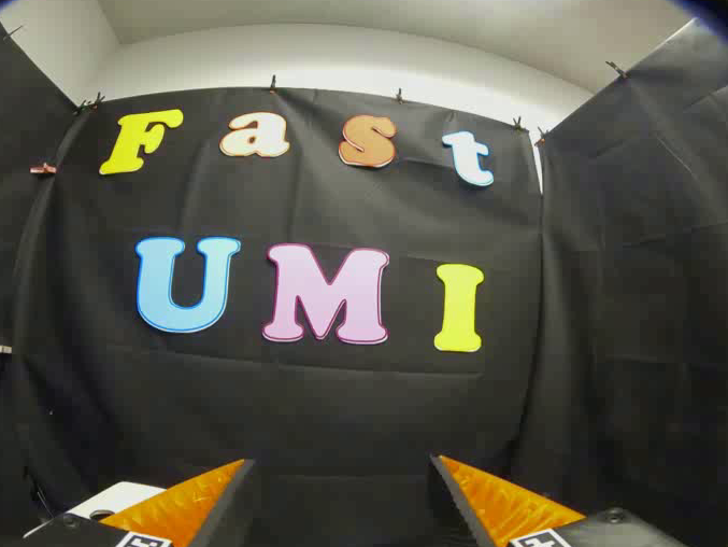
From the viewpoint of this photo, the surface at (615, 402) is 75.1 centimetres away.
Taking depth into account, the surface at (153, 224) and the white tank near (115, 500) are 86.3 centimetres apart.
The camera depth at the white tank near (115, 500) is 38.8 centimetres.
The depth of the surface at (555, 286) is 109.8 centimetres.
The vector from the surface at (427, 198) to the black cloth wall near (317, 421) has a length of 87.9 centimetres.
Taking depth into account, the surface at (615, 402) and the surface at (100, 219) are 168.2 centimetres apart.
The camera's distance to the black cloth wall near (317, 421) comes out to 87.9 centimetres.
